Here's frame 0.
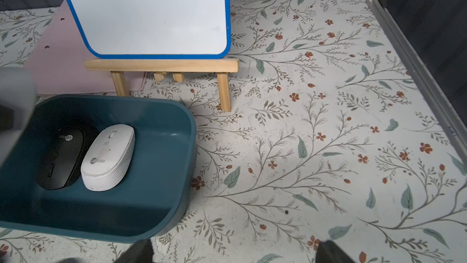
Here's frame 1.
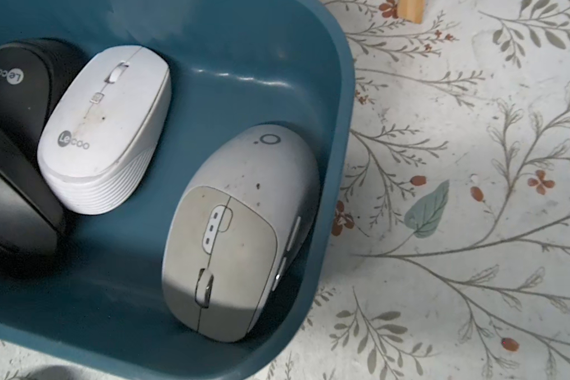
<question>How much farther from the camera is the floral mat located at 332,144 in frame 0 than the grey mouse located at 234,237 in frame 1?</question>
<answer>13.8cm</answer>
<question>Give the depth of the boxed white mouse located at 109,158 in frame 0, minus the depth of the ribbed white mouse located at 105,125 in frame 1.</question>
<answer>7.5cm</answer>
